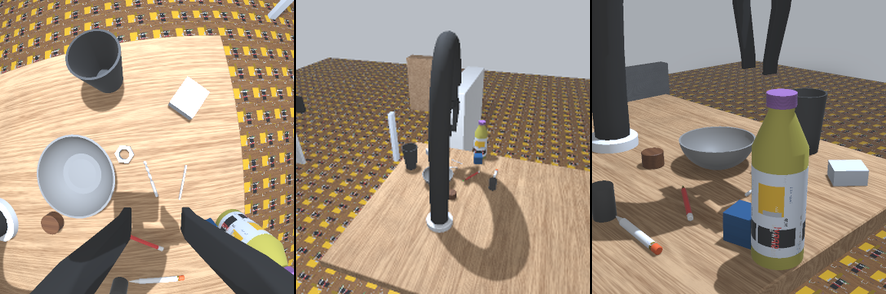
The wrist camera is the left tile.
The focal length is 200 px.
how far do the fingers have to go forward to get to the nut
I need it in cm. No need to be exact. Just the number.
16
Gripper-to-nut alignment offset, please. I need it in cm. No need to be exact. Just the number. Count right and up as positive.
-5, 3
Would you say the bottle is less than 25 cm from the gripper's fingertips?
Yep
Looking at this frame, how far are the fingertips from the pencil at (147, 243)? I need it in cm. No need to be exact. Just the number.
20
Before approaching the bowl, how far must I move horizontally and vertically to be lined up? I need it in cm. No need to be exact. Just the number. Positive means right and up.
-12, 0
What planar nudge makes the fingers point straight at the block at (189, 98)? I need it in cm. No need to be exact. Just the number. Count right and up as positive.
6, 13
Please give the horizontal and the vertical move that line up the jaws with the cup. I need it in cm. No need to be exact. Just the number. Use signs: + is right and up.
-8, 18
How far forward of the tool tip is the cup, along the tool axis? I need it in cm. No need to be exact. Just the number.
14
